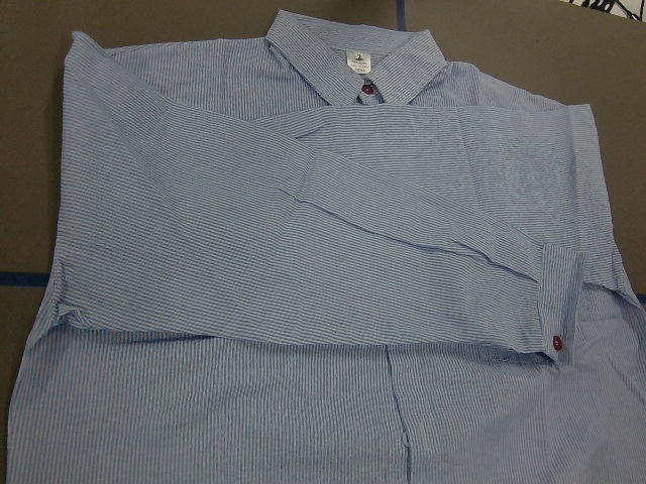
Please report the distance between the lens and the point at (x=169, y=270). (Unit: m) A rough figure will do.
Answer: ~0.36 m
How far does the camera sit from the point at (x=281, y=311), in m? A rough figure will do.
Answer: ~0.37 m
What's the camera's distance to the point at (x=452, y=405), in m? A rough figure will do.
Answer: ~0.38 m
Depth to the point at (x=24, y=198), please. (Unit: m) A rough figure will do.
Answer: ~0.35 m
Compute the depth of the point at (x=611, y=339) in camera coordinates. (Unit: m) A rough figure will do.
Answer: ~0.45 m
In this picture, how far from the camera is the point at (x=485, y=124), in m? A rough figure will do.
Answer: ~0.50 m
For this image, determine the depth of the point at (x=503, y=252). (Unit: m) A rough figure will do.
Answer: ~0.44 m
